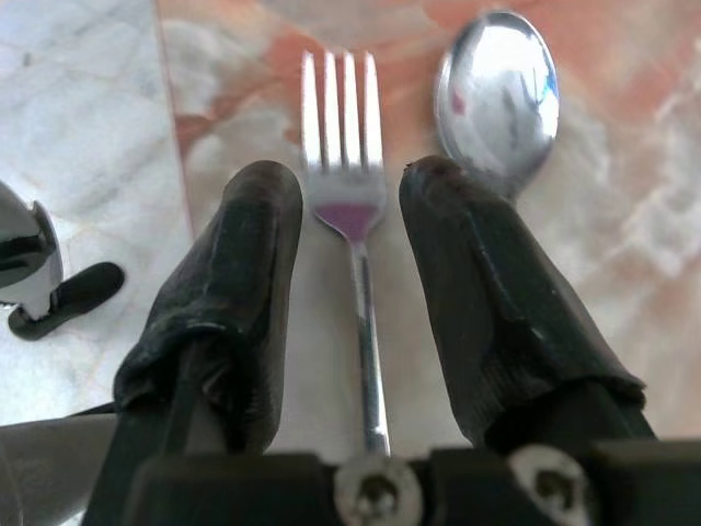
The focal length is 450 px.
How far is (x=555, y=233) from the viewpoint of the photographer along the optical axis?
13.3 centimetres

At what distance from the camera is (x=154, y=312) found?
6.7 cm

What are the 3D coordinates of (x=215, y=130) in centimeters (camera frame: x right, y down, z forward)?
(-4.1, -3.9, 13.2)

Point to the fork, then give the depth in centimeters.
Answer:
[353, 208], 12.0 centimeters

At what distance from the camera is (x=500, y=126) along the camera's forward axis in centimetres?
12.4

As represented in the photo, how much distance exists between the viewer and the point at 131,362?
0.065 metres

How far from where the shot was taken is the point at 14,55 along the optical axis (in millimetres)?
836

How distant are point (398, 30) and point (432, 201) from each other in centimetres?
9.5

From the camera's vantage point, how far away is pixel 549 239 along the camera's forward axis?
132mm

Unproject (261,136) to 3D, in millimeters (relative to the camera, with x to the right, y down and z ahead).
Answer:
(-27, -37, 132)

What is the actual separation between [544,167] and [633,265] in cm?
4.0

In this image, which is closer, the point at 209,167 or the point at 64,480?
the point at 209,167

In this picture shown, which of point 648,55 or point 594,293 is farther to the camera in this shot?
point 648,55

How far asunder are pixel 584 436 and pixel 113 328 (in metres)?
0.802

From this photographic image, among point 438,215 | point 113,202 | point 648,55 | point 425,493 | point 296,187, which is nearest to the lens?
point 425,493

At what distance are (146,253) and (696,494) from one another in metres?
0.800

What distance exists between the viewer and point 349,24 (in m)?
0.149

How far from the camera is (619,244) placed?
135mm
